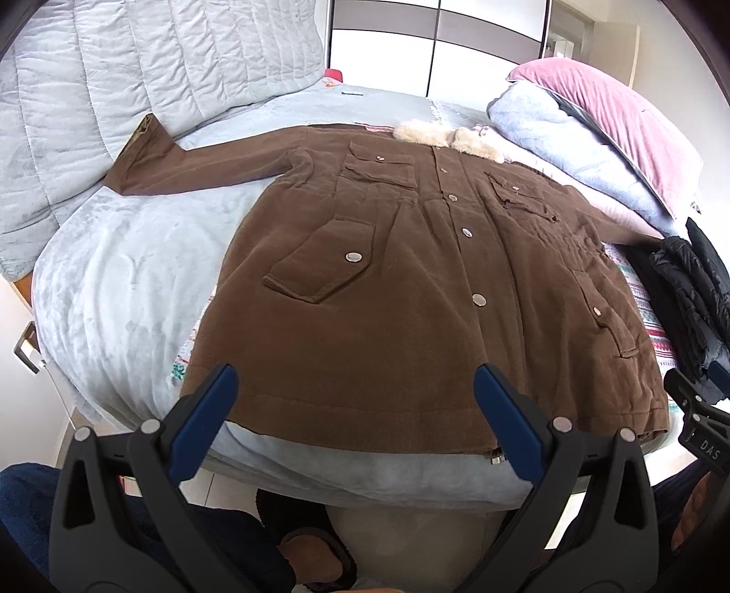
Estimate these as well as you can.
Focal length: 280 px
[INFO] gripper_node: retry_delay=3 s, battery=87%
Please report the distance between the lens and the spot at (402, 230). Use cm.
Roughly 26.8 cm

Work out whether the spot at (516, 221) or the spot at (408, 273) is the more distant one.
The spot at (516, 221)

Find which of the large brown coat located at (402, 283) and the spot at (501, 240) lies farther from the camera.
The spot at (501, 240)

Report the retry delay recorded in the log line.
3 s

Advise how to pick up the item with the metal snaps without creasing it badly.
Grip it at both shoulders and lift it slowly so that it hangs straight.

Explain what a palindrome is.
A palindrome is a word or phrase that reads the same forwards and backwards, such as "level".

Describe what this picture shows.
A brown button-front coat is spread out on a bed with pale grey bedding, with pillows and dark puffy clothing to the right, wardrobe doors behind, and black and blue gripper fingers in the foreground.

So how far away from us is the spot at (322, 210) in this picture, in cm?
Roughly 28.2 cm

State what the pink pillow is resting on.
The pink pillow is resting on a light grey-blue pillow on the bed.

